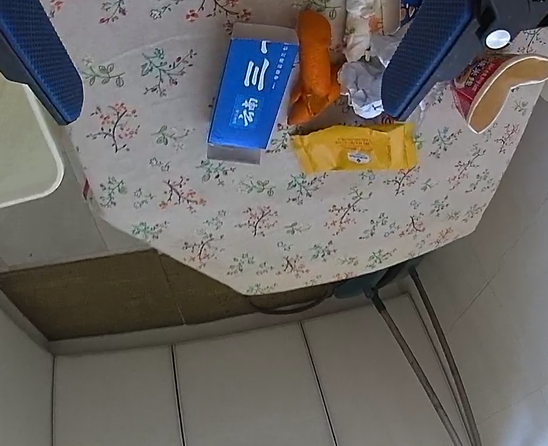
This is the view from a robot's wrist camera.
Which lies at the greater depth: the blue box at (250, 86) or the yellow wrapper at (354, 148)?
The yellow wrapper.
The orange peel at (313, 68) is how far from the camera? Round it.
~30 centimeters.
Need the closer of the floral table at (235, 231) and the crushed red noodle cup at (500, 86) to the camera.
The crushed red noodle cup.
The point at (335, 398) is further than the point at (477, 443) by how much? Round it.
~26 centimeters.
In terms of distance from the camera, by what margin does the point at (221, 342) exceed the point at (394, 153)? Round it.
~72 centimeters.
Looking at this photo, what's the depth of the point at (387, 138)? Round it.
~34 centimeters.
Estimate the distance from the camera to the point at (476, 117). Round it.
~32 centimeters.
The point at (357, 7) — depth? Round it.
~28 centimeters.
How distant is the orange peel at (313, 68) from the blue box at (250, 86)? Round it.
~6 centimeters.
